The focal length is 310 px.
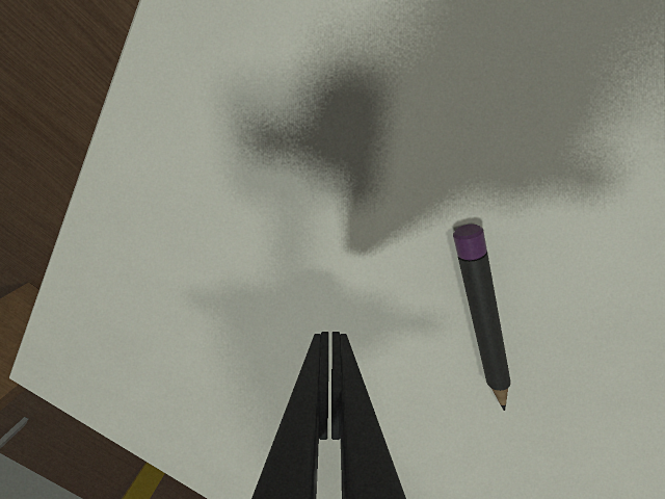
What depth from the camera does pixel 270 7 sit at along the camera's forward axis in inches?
3.95

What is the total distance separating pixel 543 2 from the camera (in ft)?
0.281

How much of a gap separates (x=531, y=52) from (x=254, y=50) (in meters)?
0.088

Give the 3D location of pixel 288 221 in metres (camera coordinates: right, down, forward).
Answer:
(-0.020, -0.012, 0.140)

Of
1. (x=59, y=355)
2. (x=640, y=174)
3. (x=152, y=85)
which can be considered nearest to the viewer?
(x=640, y=174)

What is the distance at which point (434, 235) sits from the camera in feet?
0.419

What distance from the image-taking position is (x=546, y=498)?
204 mm

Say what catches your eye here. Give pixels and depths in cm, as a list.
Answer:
- pen (483, 307): 12.7 cm

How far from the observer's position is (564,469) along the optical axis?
0.185 meters

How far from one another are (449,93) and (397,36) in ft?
0.078

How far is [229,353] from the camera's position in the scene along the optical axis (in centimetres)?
20.0

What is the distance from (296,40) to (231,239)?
0.089 m

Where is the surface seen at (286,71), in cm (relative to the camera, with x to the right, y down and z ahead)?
(-1.6, -6.2, 10.9)

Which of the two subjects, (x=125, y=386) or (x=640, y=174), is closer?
(x=640, y=174)

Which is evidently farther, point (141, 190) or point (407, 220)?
point (141, 190)

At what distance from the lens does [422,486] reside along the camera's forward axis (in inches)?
9.08

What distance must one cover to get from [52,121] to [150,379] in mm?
1084

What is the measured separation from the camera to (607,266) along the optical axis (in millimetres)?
119
